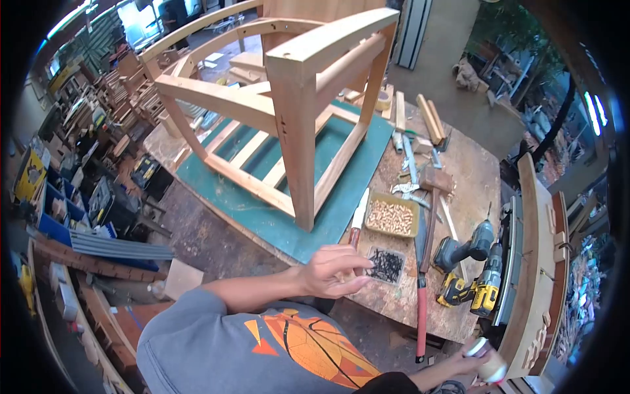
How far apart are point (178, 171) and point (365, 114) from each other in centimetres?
75.7

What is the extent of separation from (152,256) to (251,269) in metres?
0.964

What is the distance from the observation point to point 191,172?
0.673 metres

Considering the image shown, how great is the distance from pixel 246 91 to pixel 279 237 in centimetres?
43.3

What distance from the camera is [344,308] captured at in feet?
3.993

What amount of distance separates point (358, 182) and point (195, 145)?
0.541 meters

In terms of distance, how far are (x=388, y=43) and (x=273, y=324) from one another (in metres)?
0.662

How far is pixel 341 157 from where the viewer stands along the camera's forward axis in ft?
1.954

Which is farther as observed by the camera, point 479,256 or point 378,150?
point 378,150

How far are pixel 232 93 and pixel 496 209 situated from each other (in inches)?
42.54

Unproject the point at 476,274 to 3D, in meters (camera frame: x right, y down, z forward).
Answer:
(0.602, 0.301, 0.529)

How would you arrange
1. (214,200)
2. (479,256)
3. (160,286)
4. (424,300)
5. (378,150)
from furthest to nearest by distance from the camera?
(160,286), (378,150), (214,200), (424,300), (479,256)

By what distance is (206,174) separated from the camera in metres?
0.658

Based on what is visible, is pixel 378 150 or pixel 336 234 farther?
pixel 378 150

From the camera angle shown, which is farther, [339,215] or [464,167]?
[464,167]

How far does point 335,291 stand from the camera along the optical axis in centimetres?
28.9

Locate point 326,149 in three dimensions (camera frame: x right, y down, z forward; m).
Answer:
(0.042, -0.157, 0.722)

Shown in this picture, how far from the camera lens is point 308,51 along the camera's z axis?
14.6 centimetres

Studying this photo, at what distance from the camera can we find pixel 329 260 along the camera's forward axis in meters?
0.283

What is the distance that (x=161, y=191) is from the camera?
1.594 meters

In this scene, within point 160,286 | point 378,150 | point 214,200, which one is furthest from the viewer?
point 160,286

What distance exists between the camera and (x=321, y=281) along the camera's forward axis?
282 mm

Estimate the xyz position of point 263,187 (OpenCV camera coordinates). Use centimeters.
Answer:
(-14.2, -1.5, 55.1)
